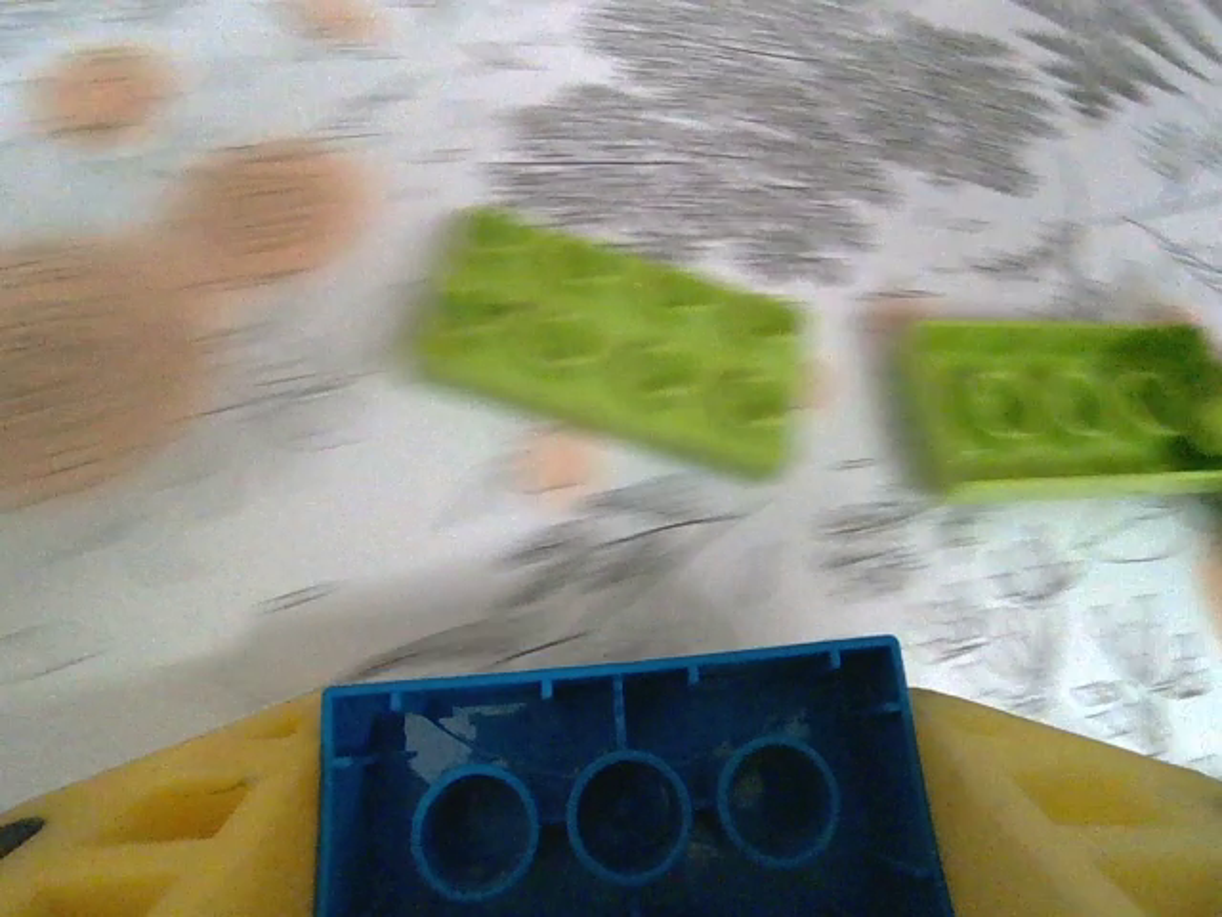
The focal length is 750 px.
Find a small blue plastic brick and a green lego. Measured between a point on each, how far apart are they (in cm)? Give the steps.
Small blue plastic brick: pixel (736, 784), depth ≈ 8.5 cm
Green lego: pixel (554, 323), depth ≈ 12.1 cm
Difference across the image ≈ 6.4 cm
Depth difference = 12.1 − 8.5 = 3.6 cm
Distance = √(difference across the image² + depth difference²) = √(6.4² + 3.6²) = 7.3 cm
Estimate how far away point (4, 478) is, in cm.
10.5
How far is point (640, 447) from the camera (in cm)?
12.5
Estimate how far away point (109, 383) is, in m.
0.113
